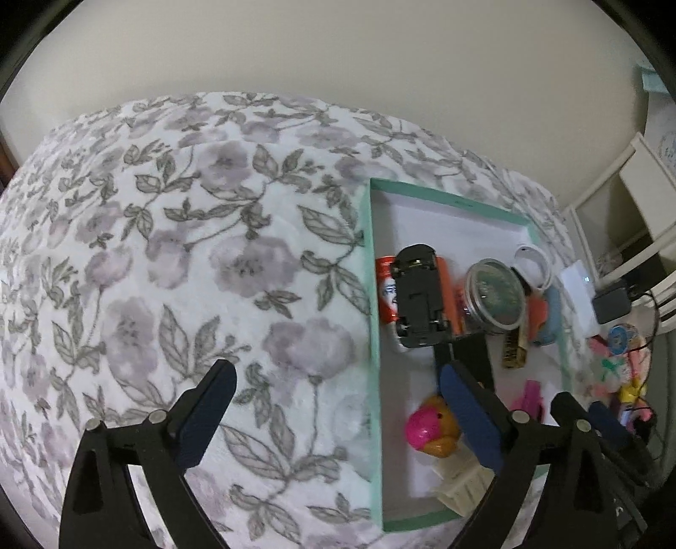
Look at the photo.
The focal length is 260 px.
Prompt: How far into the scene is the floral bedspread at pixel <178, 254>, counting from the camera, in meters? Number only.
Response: 0.197

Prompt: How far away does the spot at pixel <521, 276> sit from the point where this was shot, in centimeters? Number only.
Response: 21.9

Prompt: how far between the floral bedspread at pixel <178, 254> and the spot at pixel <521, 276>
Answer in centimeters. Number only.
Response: 33.2

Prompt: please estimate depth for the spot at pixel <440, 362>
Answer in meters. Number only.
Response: 0.174

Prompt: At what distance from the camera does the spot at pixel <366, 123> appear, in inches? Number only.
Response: 12.2

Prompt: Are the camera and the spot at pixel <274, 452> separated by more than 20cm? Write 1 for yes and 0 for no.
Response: 0

